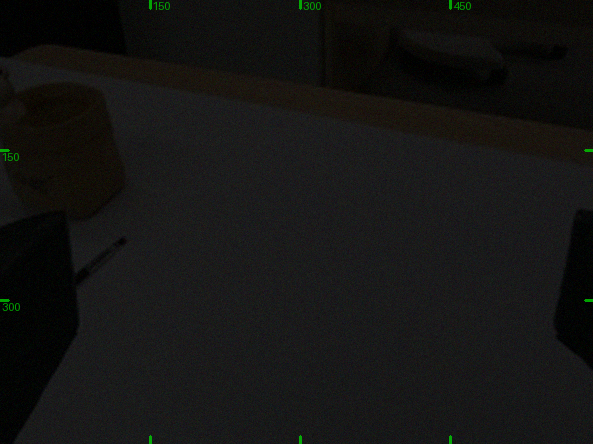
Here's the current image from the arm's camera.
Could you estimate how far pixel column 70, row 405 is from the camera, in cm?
about 26.5cm
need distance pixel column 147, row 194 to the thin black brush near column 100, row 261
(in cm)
about 7.6cm
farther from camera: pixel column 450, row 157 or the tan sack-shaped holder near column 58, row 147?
pixel column 450, row 157
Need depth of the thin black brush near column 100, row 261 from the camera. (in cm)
about 34.5cm
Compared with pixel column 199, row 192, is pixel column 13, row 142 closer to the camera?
yes
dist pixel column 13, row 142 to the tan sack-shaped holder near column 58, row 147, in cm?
about 3.3cm
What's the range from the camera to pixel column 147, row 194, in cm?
about 40.4cm
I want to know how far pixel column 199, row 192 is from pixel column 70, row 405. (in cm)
about 18.3cm
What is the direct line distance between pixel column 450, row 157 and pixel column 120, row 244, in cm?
about 25.8cm
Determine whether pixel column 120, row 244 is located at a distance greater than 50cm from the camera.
no
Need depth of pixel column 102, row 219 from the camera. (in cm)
about 38.2cm
